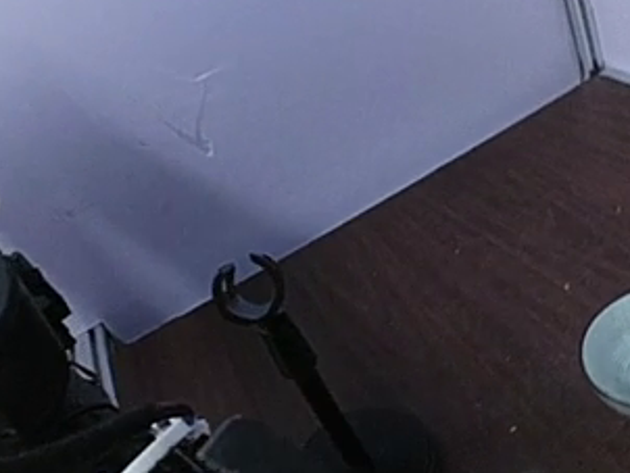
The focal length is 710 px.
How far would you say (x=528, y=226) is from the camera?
26.56 inches

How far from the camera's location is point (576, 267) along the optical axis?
1.981 ft

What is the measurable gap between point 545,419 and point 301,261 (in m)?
0.36

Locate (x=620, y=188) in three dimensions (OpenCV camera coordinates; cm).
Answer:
(30.5, -4.3, 66.2)

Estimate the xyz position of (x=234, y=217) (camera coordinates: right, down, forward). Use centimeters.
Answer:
(-9.4, -2.1, 82.6)

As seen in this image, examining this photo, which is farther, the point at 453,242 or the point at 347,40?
the point at 347,40

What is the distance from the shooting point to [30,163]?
71.9cm

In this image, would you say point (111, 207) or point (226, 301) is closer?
point (226, 301)

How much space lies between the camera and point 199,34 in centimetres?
72.7

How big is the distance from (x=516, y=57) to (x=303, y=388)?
59.7cm

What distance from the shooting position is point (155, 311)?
2.745 ft

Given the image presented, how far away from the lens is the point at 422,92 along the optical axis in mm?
848

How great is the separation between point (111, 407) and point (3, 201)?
516mm

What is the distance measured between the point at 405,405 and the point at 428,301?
0.399 feet

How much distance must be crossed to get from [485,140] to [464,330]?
315mm

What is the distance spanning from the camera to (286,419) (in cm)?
60.1

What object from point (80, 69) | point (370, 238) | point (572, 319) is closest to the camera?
point (572, 319)

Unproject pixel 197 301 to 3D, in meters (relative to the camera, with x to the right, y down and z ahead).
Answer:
(-0.142, 0.079, 0.849)

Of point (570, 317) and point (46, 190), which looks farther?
point (46, 190)

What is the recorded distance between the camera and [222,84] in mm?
758

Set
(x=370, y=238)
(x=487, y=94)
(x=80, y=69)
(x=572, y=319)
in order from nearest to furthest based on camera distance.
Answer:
(x=572, y=319) → (x=80, y=69) → (x=370, y=238) → (x=487, y=94)

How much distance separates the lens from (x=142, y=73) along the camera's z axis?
2.376ft

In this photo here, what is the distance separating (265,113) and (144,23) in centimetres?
17.1
